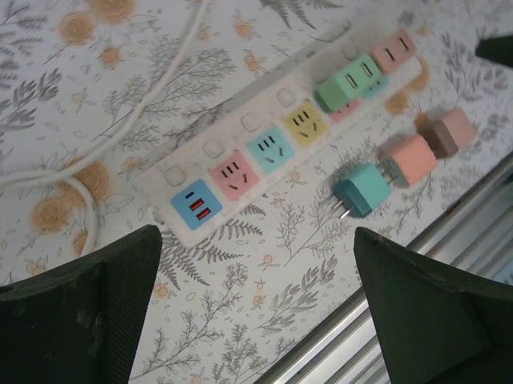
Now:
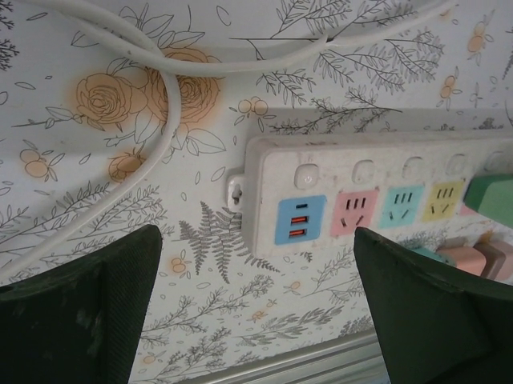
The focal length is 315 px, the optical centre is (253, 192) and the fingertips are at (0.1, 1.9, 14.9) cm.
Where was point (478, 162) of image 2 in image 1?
[305, 82]
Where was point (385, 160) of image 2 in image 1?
[223, 131]
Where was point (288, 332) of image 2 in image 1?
[302, 303]
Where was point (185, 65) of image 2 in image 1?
[70, 168]
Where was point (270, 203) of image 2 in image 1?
[164, 206]
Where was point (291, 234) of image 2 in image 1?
[199, 217]
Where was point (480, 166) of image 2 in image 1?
[311, 83]
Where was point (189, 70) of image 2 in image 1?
[74, 169]
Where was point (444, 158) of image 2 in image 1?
[270, 100]
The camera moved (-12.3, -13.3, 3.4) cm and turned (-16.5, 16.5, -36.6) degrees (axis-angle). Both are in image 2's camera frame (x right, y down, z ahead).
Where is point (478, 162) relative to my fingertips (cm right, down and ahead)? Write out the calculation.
Same point in image 1: (305, 82)
Lens distortion: small
Without the rotation = (305, 82) rotated by (16.5, -16.5, 36.6) degrees = (311, 11)
Shift in x = 311 - 478 = -167 px
Pixels from centre = 311 - 253 = 58 px
Depth = (focal length × move right - pixels from centre × move ahead) / shift = (315 × (-12.3) - 58 × 3.4) / (-167) = (-3874.5 - 197.2) / (-167) = -4071.7 / (-167) = 24.4 cm
Right of the camera ≈ 17.7 cm
Down from the camera ≈ -2.4 cm
Offset = (right, down, depth) - fingertips = (17.7, -2.4, 24.4) - (0.1, 1.9, 14.9) = (17.6, -4.3, 9.5) cm
Is that point where the fingertips would close? no
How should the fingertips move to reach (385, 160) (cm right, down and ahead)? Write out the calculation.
Same point in image 1: (223, 131)
Lens distortion: small
Without the rotation = (223, 131) rotated by (16.5, -16.5, 36.6) degrees = (206, -10)
Shift in x = 206 - 385 = -179 px
Pixels from centre = 206 - 253 = -47 px
Depth = (focal length × move right - pixels from centre × move ahead) / shift = (315 × (-12.3) - (-47) × 3.4) / (-179) = (-3874.5 - (-159.8)) / (-179) = -3714.7 / (-179) = 20.8 cm
Right of the camera = (x - centre x) × depth / focal length = (385 - 253) × 20.8 / 315 = 8.7 cm
Down from the camera = (y - centre y) × depth / focal length = (160 - 192) × 20.8 / 315 = -2.1 cm
Offset = (right, down, depth) - fingertips = (8.7, -2.1, 20.8) - (0.1, 1.9, 14.9) = (8.6, -4.0, 5.9) cm
Is that point where the fingertips would close? no
